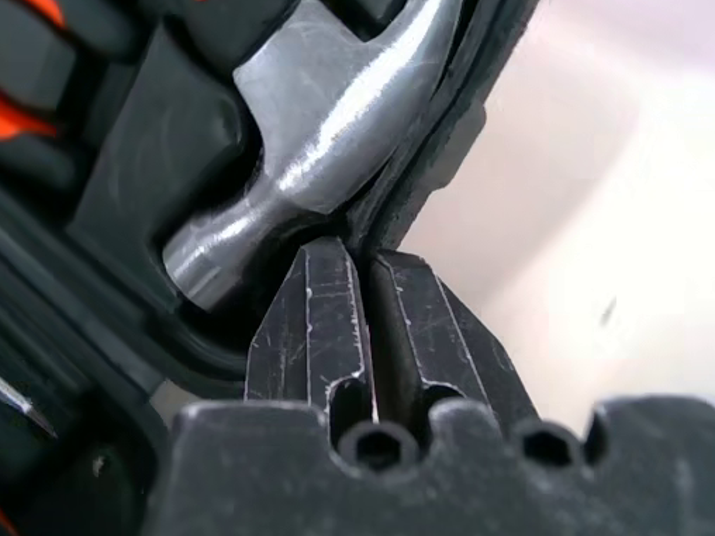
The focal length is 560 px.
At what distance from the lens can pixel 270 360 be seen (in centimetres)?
6.9

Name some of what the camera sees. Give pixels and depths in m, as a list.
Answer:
- hammer (324, 132): 0.102 m

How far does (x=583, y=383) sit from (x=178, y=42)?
0.126 meters

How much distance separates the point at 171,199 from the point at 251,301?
28 mm

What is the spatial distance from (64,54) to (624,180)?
15.6 centimetres

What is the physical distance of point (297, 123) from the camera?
0.103 metres

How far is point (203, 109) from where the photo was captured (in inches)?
4.27

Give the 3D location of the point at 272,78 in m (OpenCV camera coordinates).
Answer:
(-0.016, -0.036, 0.103)

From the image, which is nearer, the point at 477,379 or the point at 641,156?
the point at 477,379

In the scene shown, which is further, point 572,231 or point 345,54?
point 572,231

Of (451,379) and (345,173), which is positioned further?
(345,173)

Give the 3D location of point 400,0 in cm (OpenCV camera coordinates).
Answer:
(0.8, -4.7, 9.6)

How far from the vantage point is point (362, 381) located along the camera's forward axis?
0.063 meters

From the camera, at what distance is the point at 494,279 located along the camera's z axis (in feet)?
0.514

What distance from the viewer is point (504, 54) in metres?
0.090

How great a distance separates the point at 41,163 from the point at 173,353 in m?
0.056

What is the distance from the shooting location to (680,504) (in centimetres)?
4.6

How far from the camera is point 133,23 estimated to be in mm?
115
